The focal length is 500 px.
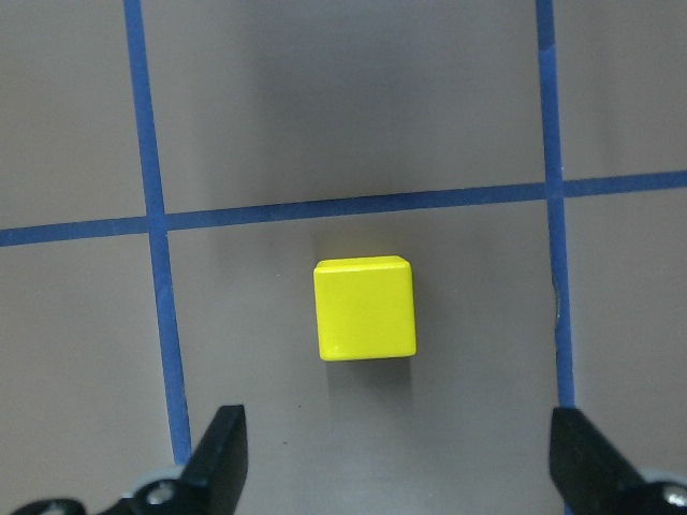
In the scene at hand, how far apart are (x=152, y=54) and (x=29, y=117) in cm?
8.1

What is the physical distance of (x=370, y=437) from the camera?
0.302 metres

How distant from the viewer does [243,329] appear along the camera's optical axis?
0.975 feet

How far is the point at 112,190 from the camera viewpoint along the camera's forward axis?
0.291 metres

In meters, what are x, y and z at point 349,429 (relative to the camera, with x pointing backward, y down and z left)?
(-0.302, 0.103, -0.002)

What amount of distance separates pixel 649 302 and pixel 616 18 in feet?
0.549

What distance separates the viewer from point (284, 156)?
0.291 metres

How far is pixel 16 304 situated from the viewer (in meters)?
0.294

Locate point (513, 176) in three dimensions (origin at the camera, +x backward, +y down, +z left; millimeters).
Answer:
(-292, -49, -98)

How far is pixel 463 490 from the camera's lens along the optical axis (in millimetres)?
305

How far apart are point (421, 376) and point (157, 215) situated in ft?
0.602

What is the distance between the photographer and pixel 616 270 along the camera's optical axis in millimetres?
296

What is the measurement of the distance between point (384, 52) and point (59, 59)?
187 millimetres

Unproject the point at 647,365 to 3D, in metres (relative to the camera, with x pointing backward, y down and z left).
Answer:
(-0.300, 0.064, -0.182)

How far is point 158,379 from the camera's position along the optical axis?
298mm

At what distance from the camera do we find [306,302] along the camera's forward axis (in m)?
0.296

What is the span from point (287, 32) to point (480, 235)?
0.533 feet

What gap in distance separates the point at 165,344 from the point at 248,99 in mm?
153
